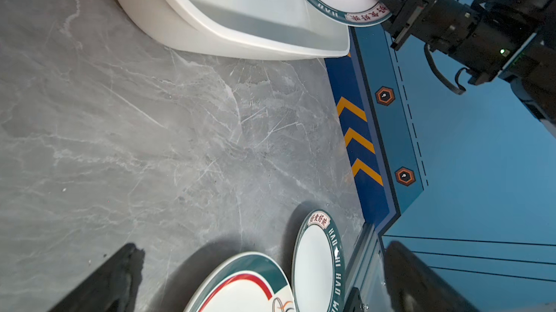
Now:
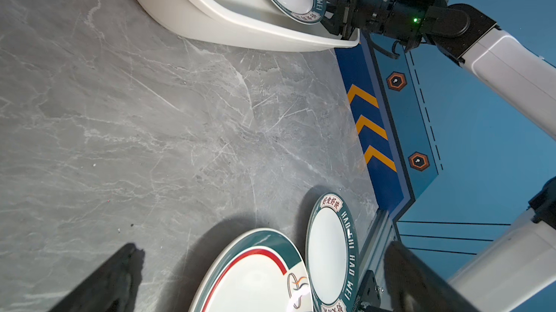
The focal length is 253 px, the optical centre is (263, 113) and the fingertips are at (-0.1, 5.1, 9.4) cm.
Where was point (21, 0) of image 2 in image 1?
out of view
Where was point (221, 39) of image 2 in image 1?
[210, 51]
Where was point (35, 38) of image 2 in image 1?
[1, 48]
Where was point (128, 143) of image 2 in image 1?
[104, 163]
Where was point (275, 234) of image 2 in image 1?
[262, 258]
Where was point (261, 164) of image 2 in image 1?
[248, 181]
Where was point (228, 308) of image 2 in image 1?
out of view
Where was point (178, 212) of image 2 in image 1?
[157, 238]
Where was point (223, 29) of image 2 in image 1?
[213, 42]
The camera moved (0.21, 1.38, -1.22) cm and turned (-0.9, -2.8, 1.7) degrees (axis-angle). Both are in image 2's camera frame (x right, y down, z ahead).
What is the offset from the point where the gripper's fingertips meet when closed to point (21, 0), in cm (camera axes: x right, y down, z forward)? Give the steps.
Match in image 1: out of view, so can't triangulate
Depth by eye ≈ 18.5 cm
Right of the camera ≈ -17.7 cm
Down from the camera ≈ -7.7 cm
Offset = (right, down, depth) - fingertips = (-17.7, -7.7, 18.5) - (-0.1, 5.1, 9.4) = (-17.6, -12.8, 9.1) cm
Would the fingertips close on that exact spot? no
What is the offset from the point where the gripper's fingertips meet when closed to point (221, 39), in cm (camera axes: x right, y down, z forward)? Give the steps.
Match in image 1: (210, 51)
Lens distortion: small, but non-square pixels can throw off triangulation
Depth by eye ≈ 29.3 cm
Right of the camera ≈ -4.9 cm
Down from the camera ≈ -8.0 cm
Offset = (right, down, depth) - fingertips = (-4.9, -8.0, 29.3) - (-0.1, 5.1, 9.4) = (-4.8, -13.1, 19.9) cm
Would the fingertips close on that exact spot? no
